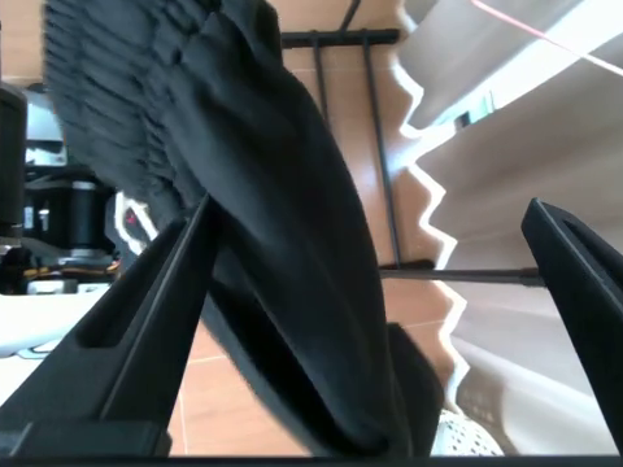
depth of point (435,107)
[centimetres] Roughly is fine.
119 centimetres.
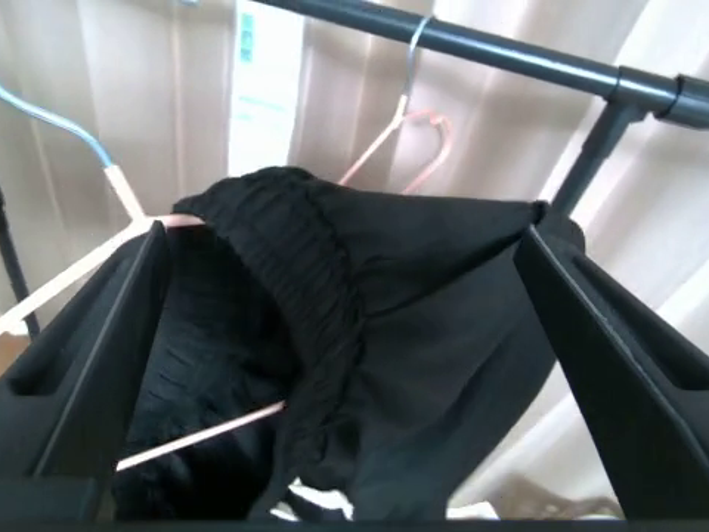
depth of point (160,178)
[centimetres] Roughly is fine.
73 centimetres.
